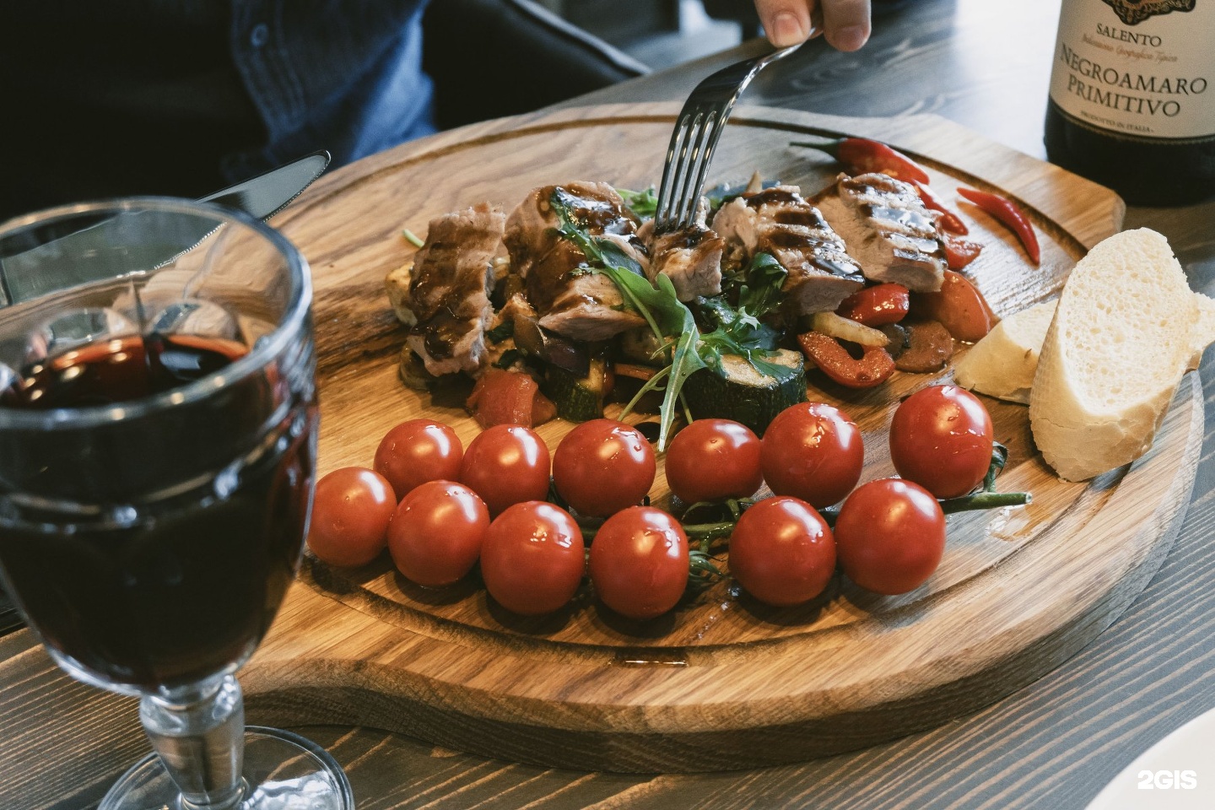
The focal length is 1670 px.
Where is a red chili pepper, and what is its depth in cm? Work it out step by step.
Pixel: (872, 158)
Endpoints: (790, 143), (927, 174)
Span in the image = √((927 - 790)² + (174 - 143)²) = 140 px
True span ≈ 5.8 cm
Distance from the camera = focal length × true span / span in the image = 1670 × 5.8 / 140 = 69.2 cm
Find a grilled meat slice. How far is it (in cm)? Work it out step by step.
Pixel: (455, 289)
Endpoints: (438, 375), (469, 207)
Span in the image = √((469 - 438)² + (375 - 207)²) = 171 px
True span ≈ 6.0 cm
Distance from the camera = focal length × true span / span in the image = 1670 × 6.0 / 171 = 58.6 cm
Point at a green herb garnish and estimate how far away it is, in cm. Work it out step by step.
Pixel: (678, 317)
Endpoints: (549, 201), (785, 378)
Span in the image = √((785 - 549)² + (378 - 201)²) = 295 px
True span ≈ 10.0 cm
Distance from the camera = focal length × true span / span in the image = 1670 × 10.0 / 295 = 56.6 cm
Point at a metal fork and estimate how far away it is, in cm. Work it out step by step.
Pixel: (703, 140)
Endpoints: (656, 229), (746, 60)
Span in the image = √((746 - 656)² + (229 - 60)²) = 191 px
True span ≈ 7.1 cm
Distance from the camera = focal length × true span / span in the image = 1670 × 7.1 / 191 = 62.1 cm
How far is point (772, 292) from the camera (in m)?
0.58
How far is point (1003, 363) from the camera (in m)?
0.56
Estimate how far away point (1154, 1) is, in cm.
60.2
